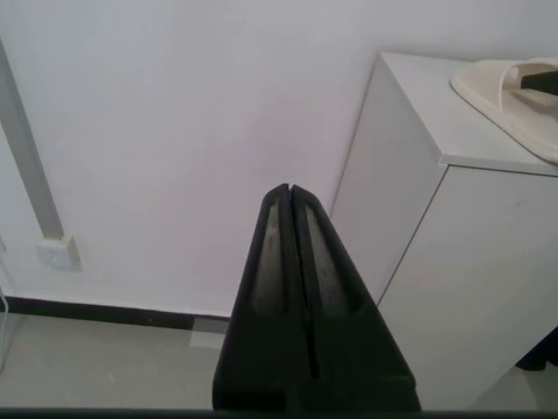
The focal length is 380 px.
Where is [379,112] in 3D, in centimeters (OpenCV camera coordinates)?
(11.0, -10.8, 42.3)

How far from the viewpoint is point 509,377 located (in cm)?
73.0

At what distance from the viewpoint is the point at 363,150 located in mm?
470

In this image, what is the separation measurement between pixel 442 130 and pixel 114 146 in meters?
0.429

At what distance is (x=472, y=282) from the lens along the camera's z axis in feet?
1.207

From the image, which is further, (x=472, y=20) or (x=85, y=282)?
(x=85, y=282)

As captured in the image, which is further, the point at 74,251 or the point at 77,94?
the point at 74,251

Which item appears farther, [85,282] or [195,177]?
[85,282]

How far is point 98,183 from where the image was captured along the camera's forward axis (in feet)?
1.851

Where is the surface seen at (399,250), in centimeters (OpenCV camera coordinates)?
(10.6, 3.7, 33.9)

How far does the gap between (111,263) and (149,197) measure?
18.3cm

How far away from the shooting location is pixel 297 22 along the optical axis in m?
0.444

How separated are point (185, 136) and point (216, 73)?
3.93 inches

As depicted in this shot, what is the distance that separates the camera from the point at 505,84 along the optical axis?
0.341 metres

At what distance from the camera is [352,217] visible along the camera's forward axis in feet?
1.615

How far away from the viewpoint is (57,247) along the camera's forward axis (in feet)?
2.016

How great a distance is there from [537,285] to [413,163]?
188mm

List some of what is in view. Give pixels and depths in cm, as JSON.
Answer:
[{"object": "cabinet", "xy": [493, 268], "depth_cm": 35.7}]
